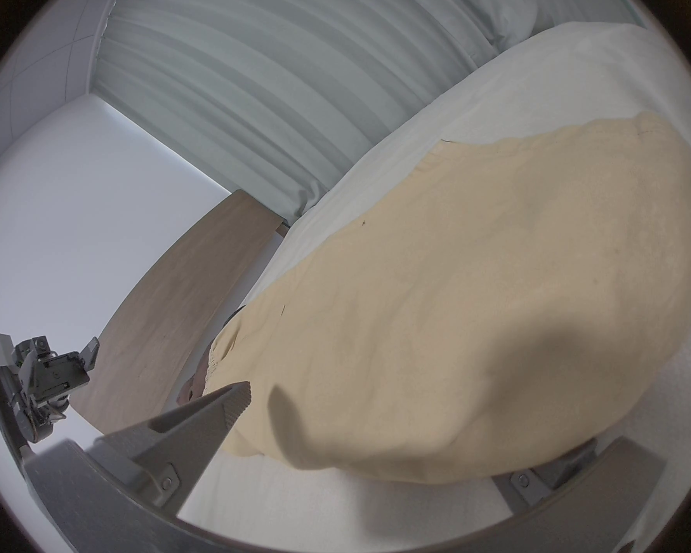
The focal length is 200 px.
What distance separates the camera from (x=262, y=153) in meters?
1.023

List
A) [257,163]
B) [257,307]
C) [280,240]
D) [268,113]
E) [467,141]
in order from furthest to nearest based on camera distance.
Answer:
[280,240] > [257,163] > [268,113] > [257,307] > [467,141]

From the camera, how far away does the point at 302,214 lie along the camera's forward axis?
126.6 centimetres

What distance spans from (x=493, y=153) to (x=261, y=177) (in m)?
1.285

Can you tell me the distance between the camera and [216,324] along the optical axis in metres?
0.831

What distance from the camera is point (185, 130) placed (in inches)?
34.93

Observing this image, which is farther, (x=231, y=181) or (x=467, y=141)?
(x=231, y=181)

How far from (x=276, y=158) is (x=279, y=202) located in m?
0.275

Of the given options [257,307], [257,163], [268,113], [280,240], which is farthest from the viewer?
[280,240]

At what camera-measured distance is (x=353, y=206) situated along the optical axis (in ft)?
1.261

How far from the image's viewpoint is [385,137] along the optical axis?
866 millimetres

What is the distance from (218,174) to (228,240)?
501 mm

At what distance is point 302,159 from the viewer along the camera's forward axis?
1.030m

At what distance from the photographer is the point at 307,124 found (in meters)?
0.874

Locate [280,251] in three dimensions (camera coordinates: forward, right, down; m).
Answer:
(0.927, -0.308, -0.120)

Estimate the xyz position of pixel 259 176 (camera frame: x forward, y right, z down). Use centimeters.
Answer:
(111.4, -53.0, -61.8)

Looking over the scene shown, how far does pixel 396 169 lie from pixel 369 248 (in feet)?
0.794

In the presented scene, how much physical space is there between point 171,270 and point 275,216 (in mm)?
740

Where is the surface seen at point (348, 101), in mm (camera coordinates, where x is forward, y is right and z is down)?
(767, 17, -820)

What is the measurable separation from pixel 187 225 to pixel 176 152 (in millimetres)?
598

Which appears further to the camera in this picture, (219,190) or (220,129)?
(219,190)

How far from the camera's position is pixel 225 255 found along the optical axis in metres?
0.992
